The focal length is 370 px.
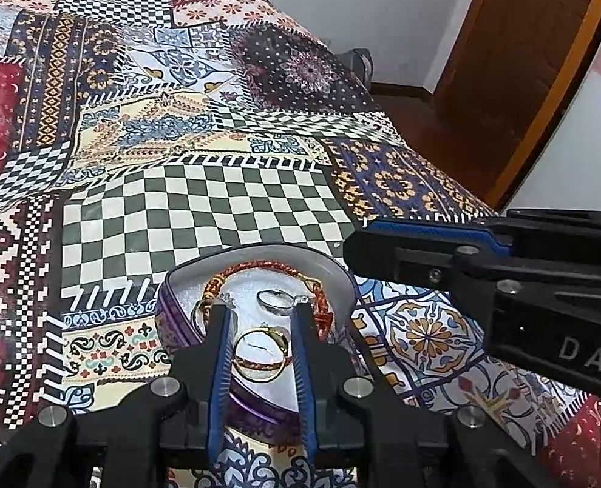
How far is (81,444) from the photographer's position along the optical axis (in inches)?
2.37

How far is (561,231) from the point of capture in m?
0.12

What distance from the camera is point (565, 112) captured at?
0.92m

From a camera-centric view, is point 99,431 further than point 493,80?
No

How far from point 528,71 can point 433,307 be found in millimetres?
1809

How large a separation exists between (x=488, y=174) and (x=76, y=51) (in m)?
1.86

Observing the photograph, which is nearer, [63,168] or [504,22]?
[63,168]

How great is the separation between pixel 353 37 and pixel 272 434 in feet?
6.16

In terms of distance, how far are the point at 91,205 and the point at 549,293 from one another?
245 millimetres

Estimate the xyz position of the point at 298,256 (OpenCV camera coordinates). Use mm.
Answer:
(-1, 7, 203)

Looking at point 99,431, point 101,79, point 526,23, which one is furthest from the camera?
point 526,23

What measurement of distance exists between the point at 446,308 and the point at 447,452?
19.0 centimetres

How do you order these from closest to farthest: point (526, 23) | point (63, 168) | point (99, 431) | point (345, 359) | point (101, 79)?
point (99, 431) < point (345, 359) < point (63, 168) < point (101, 79) < point (526, 23)

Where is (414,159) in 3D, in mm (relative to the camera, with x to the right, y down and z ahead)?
(130, -93, 399)

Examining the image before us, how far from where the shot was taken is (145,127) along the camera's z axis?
363mm

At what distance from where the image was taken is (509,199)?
1.20 meters

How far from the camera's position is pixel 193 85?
0.51 m

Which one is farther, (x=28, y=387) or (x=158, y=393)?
(x=28, y=387)

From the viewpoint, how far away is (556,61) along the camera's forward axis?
1283 millimetres

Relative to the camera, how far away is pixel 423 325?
0.780ft

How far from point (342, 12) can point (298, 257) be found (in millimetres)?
1703

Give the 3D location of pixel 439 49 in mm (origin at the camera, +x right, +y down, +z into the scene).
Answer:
(869, -1156, 1928)

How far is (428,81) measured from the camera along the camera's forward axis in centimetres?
208.2
